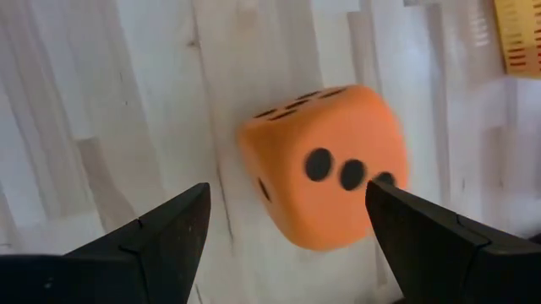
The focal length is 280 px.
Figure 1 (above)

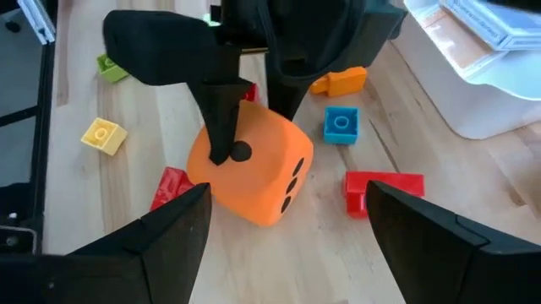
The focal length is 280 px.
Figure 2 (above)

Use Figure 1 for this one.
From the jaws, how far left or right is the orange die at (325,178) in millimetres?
19 mm to the right.
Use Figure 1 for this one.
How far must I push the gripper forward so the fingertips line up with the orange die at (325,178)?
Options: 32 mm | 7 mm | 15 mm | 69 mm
32 mm
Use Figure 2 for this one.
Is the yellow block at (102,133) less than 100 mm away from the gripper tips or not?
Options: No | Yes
No
